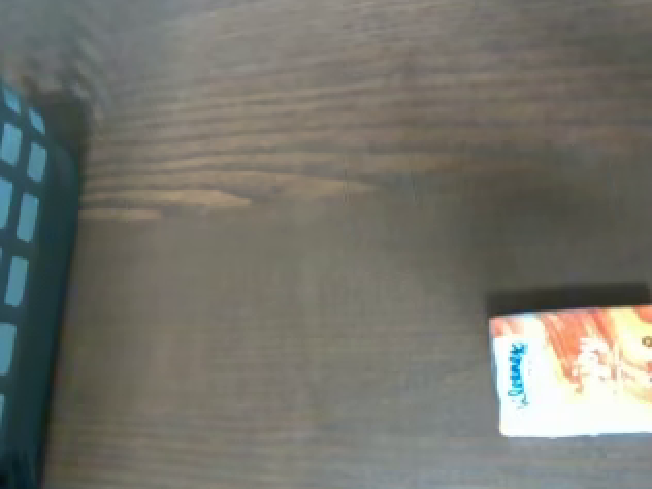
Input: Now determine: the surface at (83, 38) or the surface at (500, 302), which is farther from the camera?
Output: surface at (83, 38)
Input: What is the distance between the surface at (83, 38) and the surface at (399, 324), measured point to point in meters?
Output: 0.307
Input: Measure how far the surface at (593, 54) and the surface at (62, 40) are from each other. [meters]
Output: 0.353
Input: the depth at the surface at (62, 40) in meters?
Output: 0.477
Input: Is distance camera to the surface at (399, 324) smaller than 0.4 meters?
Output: Yes.
